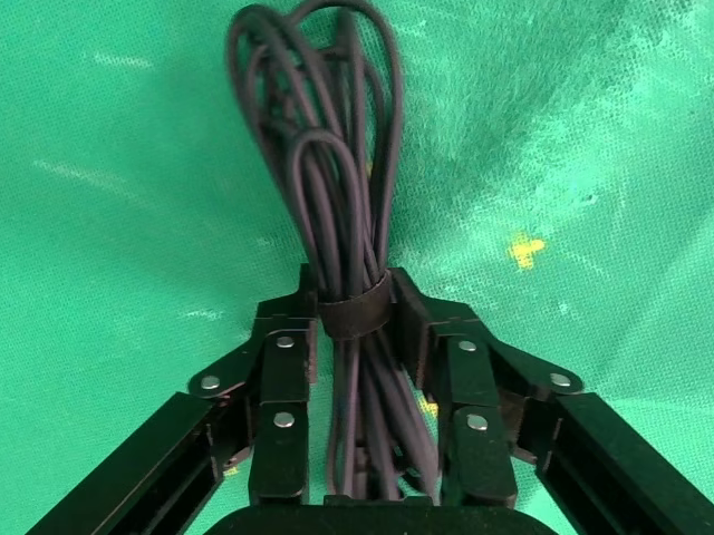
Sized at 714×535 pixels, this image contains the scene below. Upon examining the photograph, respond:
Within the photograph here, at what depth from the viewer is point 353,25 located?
142mm

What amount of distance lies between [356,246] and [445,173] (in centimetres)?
4.2

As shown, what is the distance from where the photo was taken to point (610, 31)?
0.493ft

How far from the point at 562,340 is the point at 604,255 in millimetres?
32

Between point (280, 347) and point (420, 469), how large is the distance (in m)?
0.067

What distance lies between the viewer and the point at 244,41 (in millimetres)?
148

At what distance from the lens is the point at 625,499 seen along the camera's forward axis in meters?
0.086

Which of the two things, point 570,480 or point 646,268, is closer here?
point 570,480

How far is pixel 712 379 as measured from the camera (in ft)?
0.578

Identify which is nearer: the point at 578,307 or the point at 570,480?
the point at 570,480

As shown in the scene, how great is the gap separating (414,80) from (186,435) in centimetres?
12.1

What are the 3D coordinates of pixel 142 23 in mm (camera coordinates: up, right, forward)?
(77, -68, 150)

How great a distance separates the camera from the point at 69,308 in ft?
0.562

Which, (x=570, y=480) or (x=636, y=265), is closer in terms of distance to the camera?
(x=570, y=480)

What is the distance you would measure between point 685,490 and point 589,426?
18 millimetres

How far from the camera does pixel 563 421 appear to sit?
10.2 cm

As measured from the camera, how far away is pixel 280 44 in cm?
13.3

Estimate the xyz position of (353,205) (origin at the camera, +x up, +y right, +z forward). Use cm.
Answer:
(1.8, -0.1, 13.9)

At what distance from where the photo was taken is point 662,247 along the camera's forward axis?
166mm

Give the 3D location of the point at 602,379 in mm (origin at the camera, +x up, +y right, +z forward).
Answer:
(-40, 87, 177)

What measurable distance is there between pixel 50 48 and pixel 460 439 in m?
0.169
